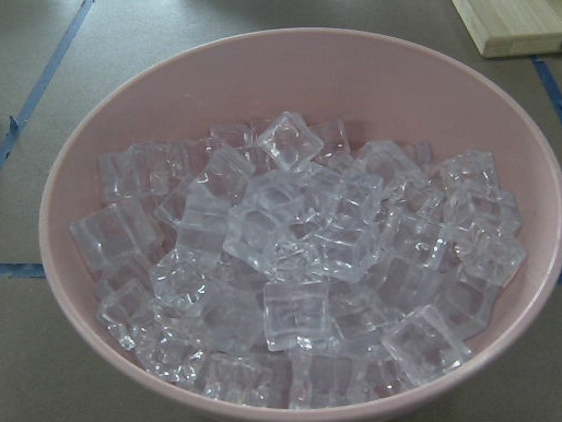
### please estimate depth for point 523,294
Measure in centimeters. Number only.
18.5

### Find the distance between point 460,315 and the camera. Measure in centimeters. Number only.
19.7

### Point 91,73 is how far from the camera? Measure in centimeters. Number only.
42.5

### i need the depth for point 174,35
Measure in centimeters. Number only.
45.6

